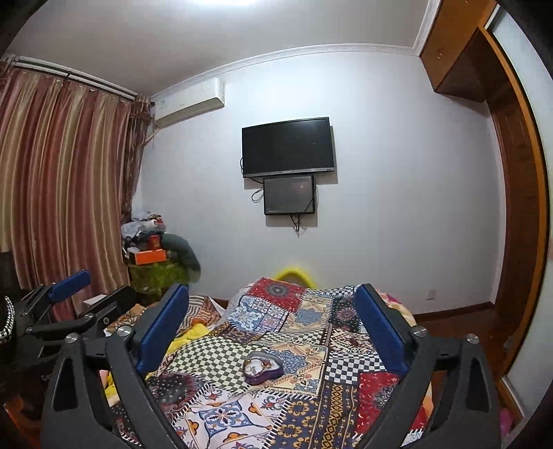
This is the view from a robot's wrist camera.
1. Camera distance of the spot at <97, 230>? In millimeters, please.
1486 mm
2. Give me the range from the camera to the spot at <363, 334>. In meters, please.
0.684 m
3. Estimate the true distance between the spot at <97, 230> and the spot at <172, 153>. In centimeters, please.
110.0 cm
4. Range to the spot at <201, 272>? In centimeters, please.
197.7 cm
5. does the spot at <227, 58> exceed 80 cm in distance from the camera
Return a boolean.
true
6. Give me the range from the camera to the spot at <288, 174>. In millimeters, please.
1603 mm
